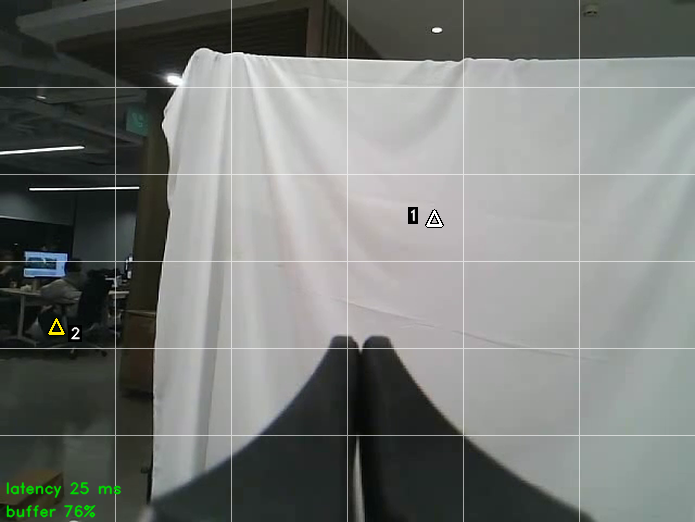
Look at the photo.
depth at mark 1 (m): 1.08
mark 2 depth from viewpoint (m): 5.33
